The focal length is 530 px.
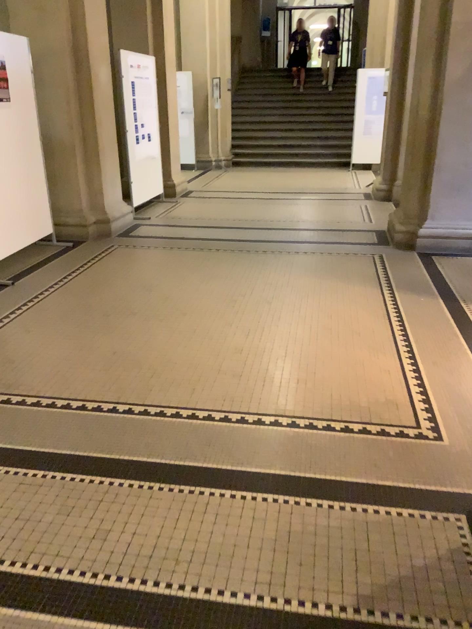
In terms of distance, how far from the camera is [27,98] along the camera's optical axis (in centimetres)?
474

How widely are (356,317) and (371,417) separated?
1207 mm

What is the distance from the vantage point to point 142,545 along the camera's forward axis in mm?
1758

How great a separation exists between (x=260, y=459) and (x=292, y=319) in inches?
58.8

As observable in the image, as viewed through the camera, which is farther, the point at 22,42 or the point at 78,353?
the point at 22,42

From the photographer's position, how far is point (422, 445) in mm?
2252

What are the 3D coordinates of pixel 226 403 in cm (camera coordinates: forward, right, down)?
(260, -4, 47)

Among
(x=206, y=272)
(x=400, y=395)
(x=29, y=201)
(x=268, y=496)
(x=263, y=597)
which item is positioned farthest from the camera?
(x=29, y=201)

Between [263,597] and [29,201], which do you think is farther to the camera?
[29,201]

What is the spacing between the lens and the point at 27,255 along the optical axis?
4.90m

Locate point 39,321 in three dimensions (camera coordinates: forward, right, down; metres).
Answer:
(3.59, -1.34, 0.10)

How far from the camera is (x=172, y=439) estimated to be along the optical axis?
2316 millimetres

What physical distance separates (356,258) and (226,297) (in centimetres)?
151

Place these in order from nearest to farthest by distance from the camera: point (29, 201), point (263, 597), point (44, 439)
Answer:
point (263, 597), point (44, 439), point (29, 201)

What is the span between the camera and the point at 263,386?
2.75 metres

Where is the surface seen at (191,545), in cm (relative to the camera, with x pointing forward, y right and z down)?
(176, -14, 80)

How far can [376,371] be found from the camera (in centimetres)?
287

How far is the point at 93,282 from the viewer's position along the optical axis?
14.2 ft

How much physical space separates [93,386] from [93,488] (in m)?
0.83

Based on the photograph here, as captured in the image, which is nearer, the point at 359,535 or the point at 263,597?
the point at 263,597

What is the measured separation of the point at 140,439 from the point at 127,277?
2.31 metres

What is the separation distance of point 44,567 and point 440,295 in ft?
10.6

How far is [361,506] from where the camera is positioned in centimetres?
191
